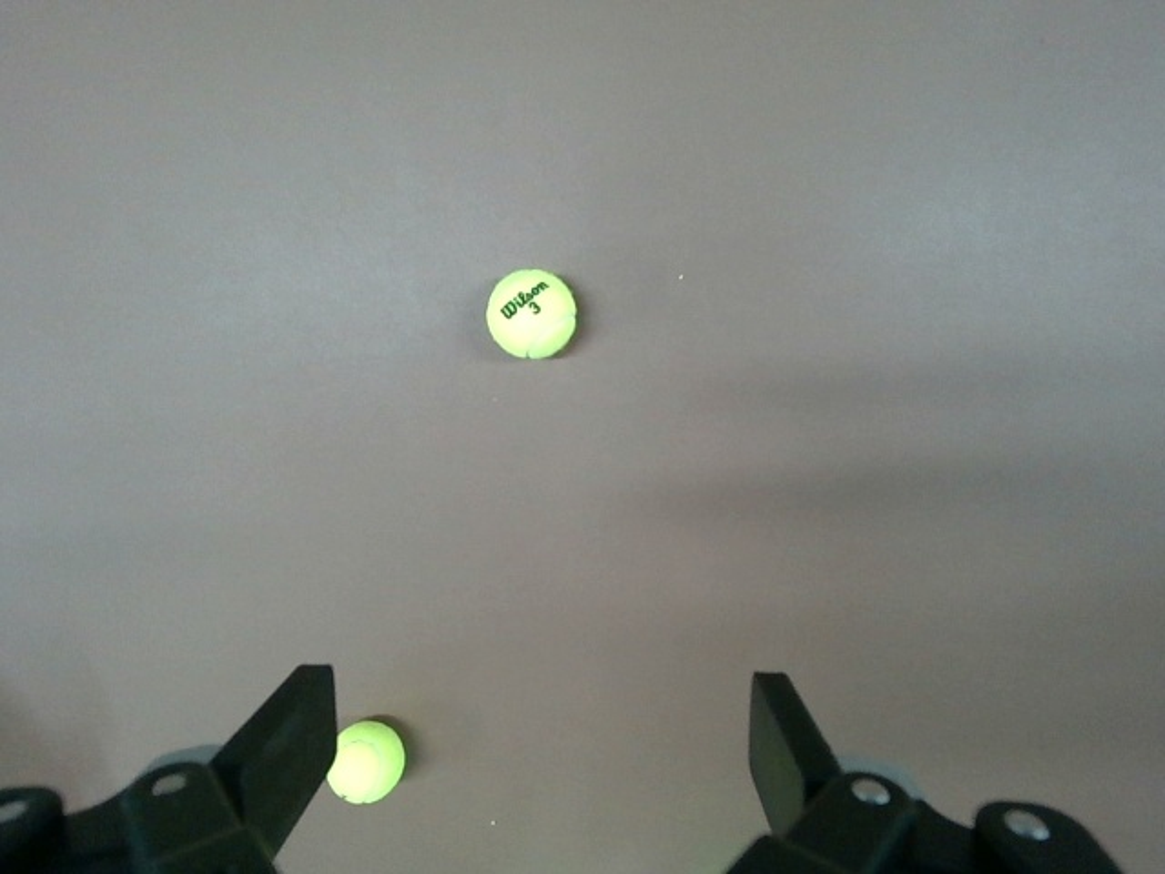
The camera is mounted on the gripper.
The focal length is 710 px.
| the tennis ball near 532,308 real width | 6.7 cm |
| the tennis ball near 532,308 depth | 52.1 cm |
